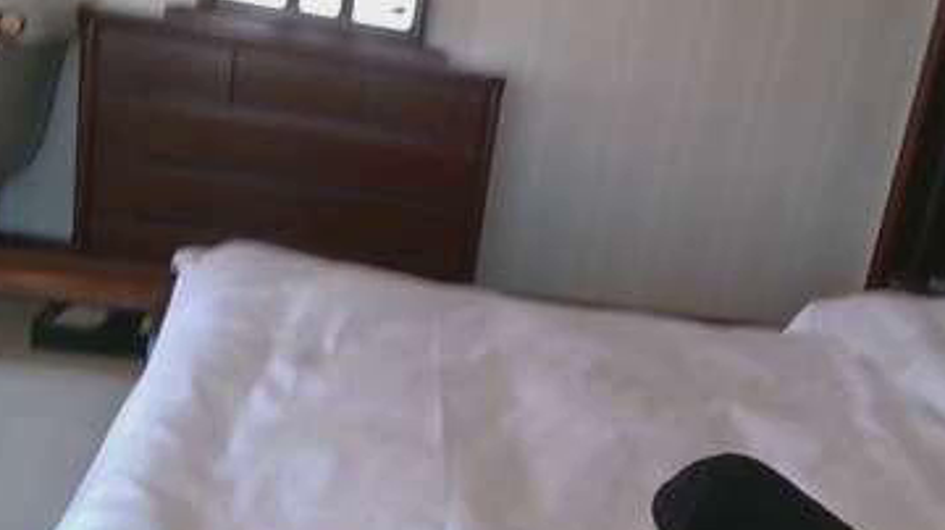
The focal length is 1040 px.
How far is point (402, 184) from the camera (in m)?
3.050
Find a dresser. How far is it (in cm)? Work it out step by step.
Pixel: (229, 127)
Edge pixels: (81, 130), (489, 156)
Apparent size = √((489 − 81)² + (156 − 130)²) = 409 px
True size ≈ 112.1 cm
Depth = focal length × true size ÷ apparent size = 1040 × 112.1 ÷ 409 = 285.0 cm
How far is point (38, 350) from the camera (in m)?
2.692
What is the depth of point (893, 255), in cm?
381.9
